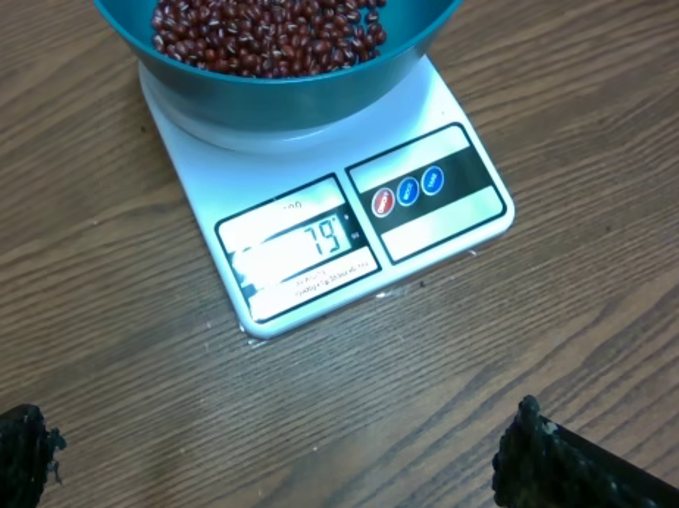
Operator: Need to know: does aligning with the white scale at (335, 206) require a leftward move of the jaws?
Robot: No
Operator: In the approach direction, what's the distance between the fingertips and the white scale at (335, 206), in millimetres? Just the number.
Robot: 159
